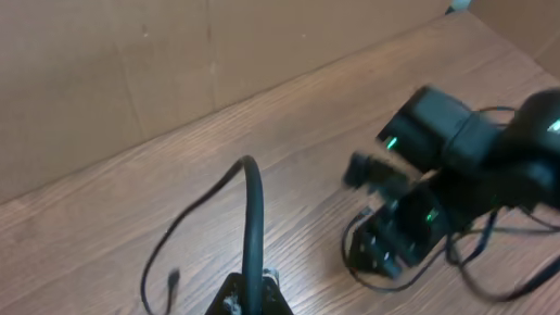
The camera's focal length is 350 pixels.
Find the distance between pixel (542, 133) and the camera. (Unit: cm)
26.0 cm

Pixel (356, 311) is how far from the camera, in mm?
540 mm

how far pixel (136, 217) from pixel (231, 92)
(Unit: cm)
29.7 cm

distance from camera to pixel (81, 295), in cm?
50.0 cm

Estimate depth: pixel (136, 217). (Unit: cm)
57.4 cm

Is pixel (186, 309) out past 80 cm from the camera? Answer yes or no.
no

